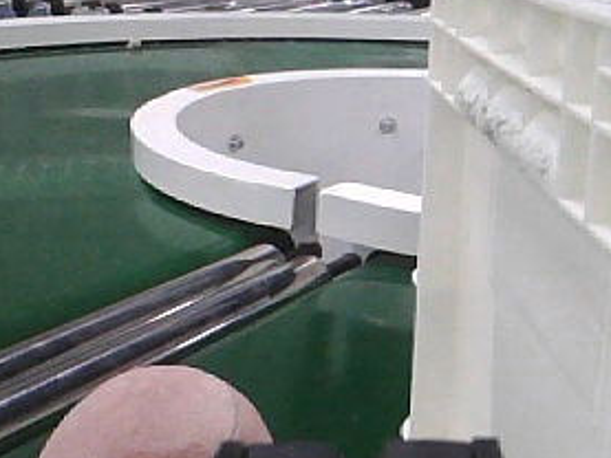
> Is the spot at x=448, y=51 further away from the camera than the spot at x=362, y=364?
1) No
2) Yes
1)
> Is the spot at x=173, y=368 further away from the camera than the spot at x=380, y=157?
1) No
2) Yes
1)
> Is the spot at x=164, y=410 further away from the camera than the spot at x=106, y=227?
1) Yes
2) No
2)
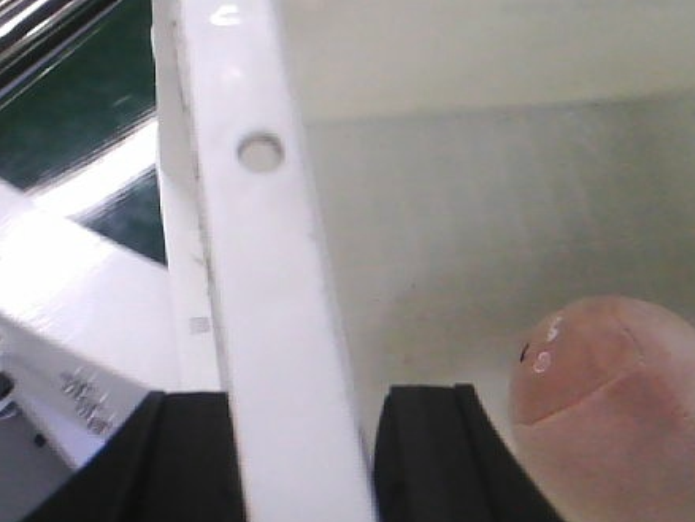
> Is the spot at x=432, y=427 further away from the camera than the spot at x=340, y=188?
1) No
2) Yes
1)
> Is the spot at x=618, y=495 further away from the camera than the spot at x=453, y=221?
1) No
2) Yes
1)
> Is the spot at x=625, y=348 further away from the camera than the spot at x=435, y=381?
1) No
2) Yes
1)
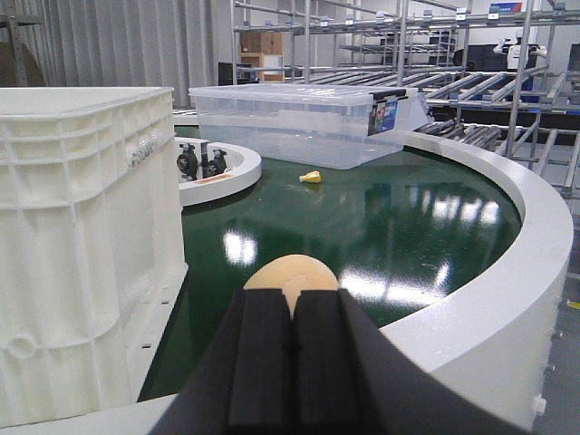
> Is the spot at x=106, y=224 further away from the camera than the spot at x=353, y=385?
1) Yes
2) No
1)
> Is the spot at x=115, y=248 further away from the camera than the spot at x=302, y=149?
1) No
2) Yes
1)
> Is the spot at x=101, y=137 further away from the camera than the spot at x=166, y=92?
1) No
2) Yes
1)
